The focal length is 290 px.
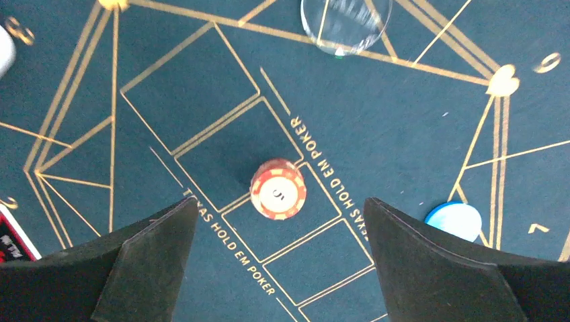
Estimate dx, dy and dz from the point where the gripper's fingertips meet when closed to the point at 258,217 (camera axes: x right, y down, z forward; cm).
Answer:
(-2.2, 2.8, 10.4)

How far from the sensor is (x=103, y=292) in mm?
70

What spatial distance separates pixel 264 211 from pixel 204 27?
14.0cm

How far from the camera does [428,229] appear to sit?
99 millimetres

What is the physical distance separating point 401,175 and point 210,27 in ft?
0.62

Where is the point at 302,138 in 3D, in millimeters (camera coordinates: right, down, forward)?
(13, -21, 233)

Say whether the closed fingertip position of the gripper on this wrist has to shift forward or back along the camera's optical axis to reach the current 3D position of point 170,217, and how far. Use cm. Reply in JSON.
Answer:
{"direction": "back", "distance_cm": 3.8}

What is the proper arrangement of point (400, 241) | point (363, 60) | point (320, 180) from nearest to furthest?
point (400, 241) → point (363, 60) → point (320, 180)

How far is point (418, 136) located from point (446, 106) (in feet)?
0.10

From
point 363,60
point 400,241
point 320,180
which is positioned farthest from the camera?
point 320,180

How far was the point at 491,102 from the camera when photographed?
8.96 inches

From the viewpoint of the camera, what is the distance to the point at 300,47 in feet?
0.69

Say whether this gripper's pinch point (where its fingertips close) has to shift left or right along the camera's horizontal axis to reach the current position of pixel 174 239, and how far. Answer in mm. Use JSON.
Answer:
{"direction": "left", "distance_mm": 43}

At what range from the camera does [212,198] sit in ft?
0.81

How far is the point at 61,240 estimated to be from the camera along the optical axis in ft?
0.84

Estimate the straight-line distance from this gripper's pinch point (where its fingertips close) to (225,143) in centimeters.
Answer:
10.1

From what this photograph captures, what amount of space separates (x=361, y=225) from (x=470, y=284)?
19.9 centimetres

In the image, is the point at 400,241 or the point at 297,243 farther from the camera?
the point at 297,243

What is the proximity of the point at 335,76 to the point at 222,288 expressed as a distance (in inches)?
8.59

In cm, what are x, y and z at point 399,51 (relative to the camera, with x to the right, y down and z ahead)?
(8.4, -8.4, 21.3)

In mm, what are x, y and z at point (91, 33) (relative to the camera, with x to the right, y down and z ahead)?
(-139, -94, 204)

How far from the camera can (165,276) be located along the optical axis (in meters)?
0.11

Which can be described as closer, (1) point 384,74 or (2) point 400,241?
(2) point 400,241

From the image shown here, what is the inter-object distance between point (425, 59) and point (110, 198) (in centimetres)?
27.8

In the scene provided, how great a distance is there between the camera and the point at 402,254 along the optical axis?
0.331ft

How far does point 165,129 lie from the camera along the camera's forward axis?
0.23 meters
